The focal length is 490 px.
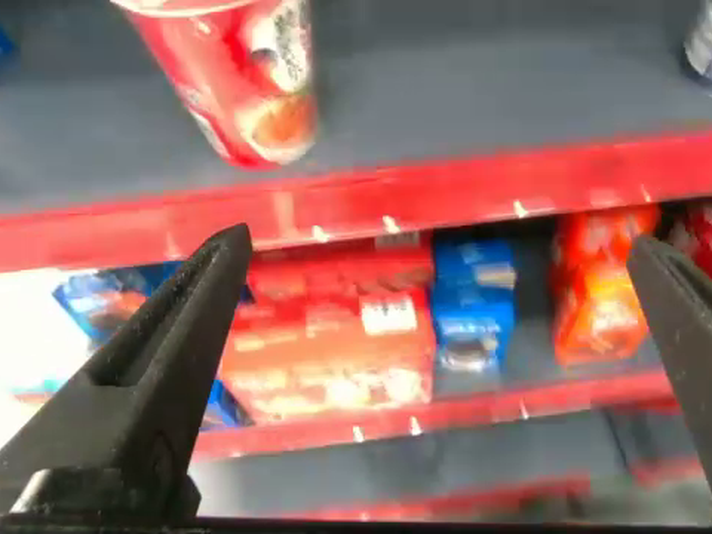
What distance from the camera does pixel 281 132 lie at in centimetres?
28.6

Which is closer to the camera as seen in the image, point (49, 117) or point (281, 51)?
point (281, 51)

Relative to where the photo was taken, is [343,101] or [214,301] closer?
[214,301]

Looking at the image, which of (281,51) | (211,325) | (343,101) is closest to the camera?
(211,325)

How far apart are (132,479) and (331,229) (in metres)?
0.240

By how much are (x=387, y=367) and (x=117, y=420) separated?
0.452 meters

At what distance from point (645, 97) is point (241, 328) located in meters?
0.424

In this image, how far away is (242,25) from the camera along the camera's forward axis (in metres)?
0.233

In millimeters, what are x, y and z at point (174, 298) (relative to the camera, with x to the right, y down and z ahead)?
(-36, 6, 100)

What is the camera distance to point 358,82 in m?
0.340

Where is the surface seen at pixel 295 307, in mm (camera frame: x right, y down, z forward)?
(-64, 45, 542)

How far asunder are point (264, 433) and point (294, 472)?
347 mm

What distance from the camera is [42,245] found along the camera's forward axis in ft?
1.051

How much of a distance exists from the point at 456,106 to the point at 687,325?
248mm

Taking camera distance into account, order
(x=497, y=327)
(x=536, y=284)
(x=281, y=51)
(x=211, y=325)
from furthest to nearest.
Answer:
1. (x=536, y=284)
2. (x=497, y=327)
3. (x=281, y=51)
4. (x=211, y=325)

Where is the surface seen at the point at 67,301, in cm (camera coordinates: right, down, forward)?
(-37.3, 4.6, 66.7)

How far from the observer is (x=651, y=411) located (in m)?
0.873

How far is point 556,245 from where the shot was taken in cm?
62.9

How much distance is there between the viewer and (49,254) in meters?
0.324

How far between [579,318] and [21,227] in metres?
0.527

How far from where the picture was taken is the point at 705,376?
89 millimetres

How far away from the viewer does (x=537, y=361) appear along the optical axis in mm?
615

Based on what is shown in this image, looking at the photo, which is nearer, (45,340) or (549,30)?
(549,30)
